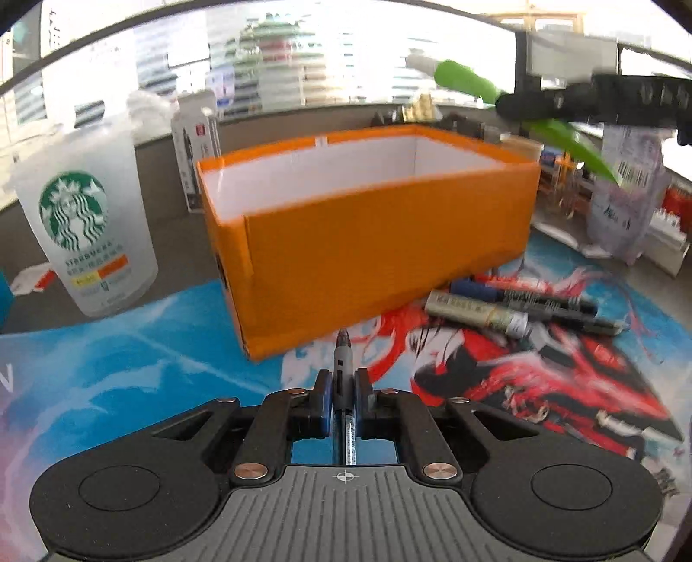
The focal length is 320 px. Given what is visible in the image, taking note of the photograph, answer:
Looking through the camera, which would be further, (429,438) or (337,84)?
(337,84)

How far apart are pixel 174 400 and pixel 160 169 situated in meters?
0.393

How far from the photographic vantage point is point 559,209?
402 mm

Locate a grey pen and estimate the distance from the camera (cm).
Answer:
(342,372), 12.8 cm

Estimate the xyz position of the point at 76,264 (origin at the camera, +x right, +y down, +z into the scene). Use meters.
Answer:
(-0.250, -0.031, 0.219)

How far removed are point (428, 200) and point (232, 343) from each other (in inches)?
6.85

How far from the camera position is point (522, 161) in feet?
0.872

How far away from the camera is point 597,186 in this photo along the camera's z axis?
325mm

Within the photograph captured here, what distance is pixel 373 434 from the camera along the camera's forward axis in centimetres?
9.4

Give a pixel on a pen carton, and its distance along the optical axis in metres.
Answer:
(196, 143), 0.373 metres

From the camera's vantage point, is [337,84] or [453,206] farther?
[337,84]

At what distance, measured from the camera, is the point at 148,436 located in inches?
2.53

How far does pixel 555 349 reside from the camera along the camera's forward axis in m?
0.208

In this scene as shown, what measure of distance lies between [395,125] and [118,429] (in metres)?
0.541

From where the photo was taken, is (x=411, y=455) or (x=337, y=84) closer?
(x=411, y=455)

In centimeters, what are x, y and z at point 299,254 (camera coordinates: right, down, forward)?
(-2.7, -2.5, 18.3)

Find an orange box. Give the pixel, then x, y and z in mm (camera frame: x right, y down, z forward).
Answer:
(372, 242), at (16, -35, 201)

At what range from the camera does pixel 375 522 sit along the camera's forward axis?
0.046 metres

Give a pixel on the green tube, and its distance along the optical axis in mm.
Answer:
(467, 81), 148 mm

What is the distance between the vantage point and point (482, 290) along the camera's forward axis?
0.245m

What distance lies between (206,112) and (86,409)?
0.376 metres
